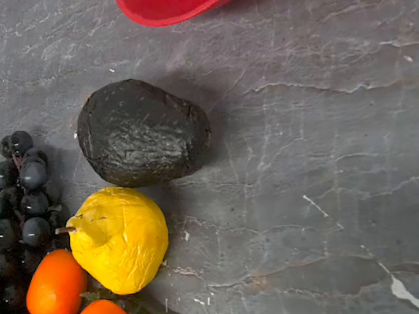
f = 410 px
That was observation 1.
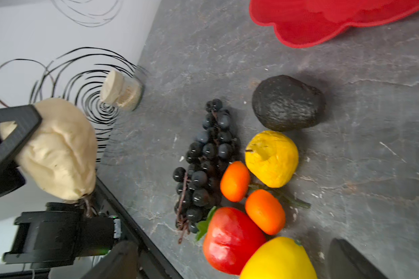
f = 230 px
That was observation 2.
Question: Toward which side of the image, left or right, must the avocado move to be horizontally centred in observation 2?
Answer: left

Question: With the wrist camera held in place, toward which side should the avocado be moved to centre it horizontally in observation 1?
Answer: right

